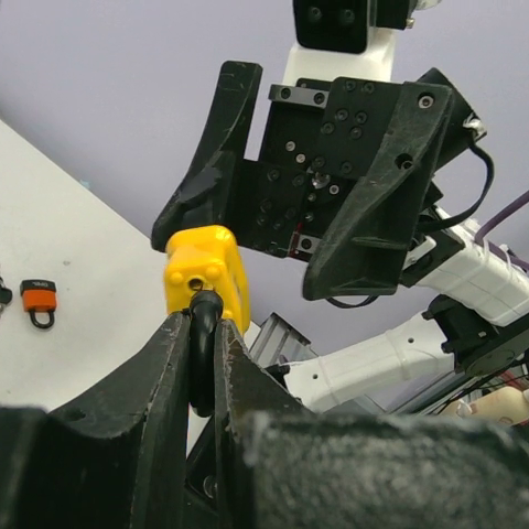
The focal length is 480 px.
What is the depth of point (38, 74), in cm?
88.6
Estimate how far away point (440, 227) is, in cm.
36.1
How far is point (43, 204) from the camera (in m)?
0.802
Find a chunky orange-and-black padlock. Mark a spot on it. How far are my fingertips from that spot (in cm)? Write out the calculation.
Where the fingertips would meet: at (203, 324), depth ≈ 14.9 cm
Chunky orange-and-black padlock: at (39, 291), depth ≈ 64.9 cm
Ahead = object depth − fingertip depth = 64.9 − 14.9 = 50.0 cm
Right of the fingertips ≈ -24.1 cm
Down from the fingertips ≈ 1.2 cm
Distance = √(ahead² + right² + down²) = √(50.0² + (-24.1)² + 1.2²) = 55.5 cm
